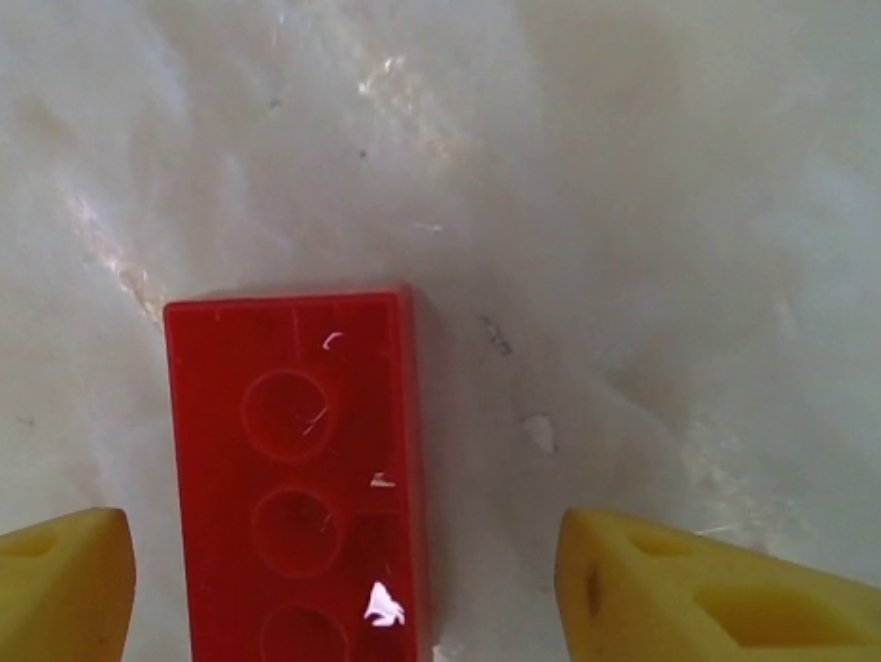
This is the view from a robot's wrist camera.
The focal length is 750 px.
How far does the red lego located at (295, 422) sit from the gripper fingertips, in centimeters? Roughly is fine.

Approximately 2 centimeters.

